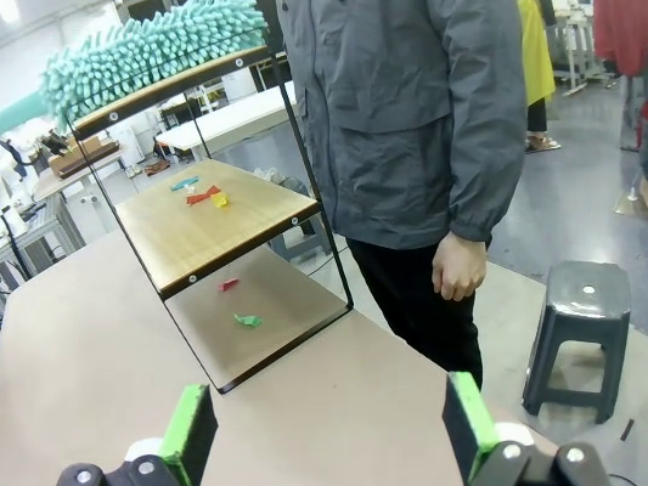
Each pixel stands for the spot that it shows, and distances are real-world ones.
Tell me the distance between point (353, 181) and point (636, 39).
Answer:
166 cm
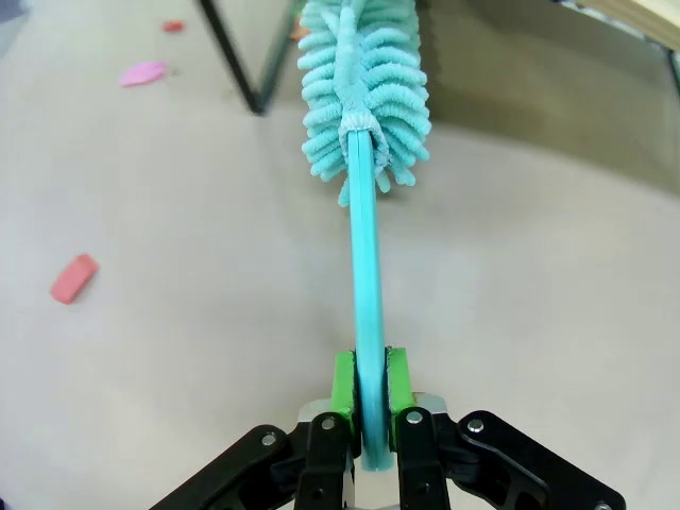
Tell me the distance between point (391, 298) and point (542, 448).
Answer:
16 cm
